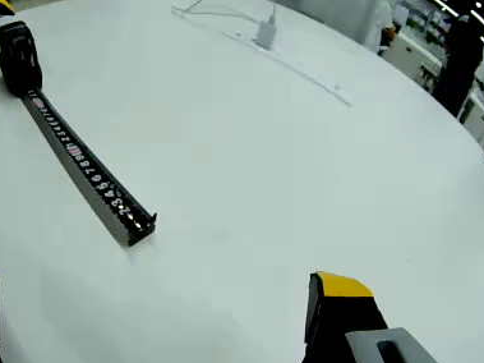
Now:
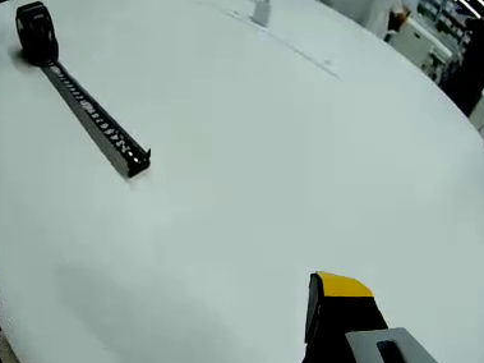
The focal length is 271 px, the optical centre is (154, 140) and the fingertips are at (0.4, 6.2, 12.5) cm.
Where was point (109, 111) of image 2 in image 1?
[99, 160]
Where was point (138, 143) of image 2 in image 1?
[139, 204]
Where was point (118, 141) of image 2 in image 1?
[113, 199]
